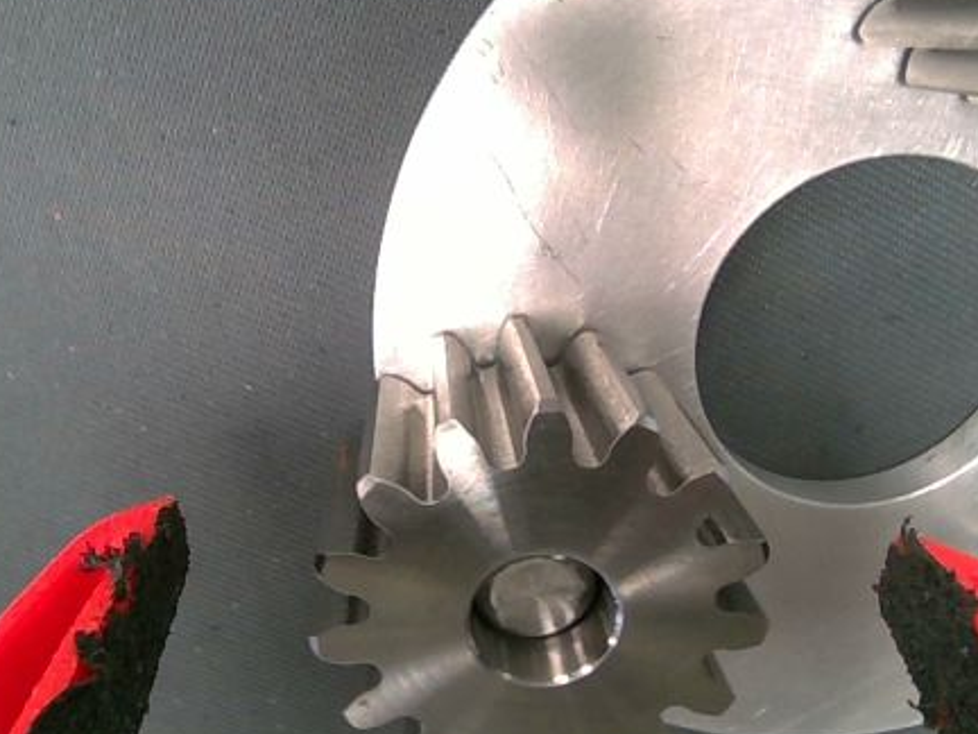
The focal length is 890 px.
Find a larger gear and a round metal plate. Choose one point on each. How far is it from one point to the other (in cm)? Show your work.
Larger gear: pixel (553, 590), depth ~ 10.3 cm
Round metal plate: pixel (668, 69), depth ~ 11.0 cm
Difference in the image plane ~ 6.4 cm
Depth difference = 11.0 - 10.3 = 0.7 cm
Straight-line distance = sqrt(difference in the image plane**2 + depth difference**2) = sqrt(6.4**2 + 0.7**2) = 6.4 cm
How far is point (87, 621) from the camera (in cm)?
7.6
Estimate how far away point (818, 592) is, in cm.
13.7
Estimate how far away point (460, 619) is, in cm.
9.7
